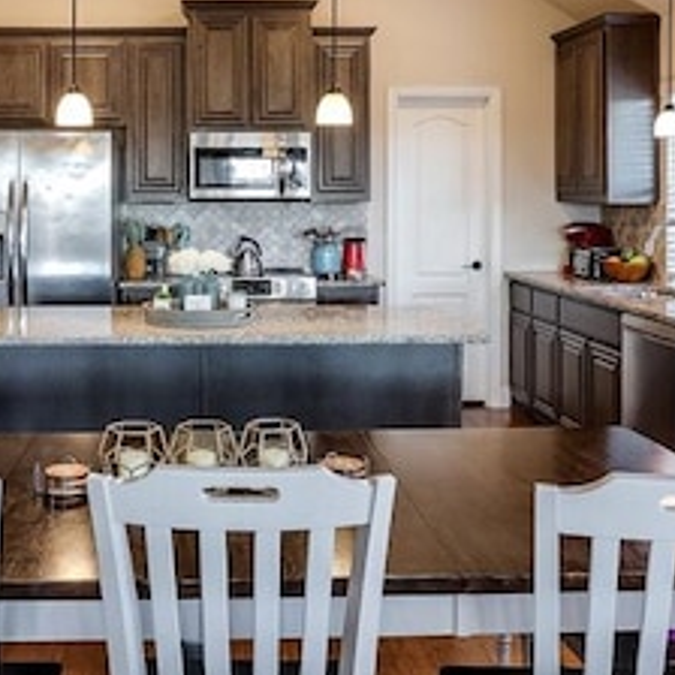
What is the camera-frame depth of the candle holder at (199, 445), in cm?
234.4
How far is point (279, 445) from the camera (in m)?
2.303
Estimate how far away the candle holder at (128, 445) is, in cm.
226.5
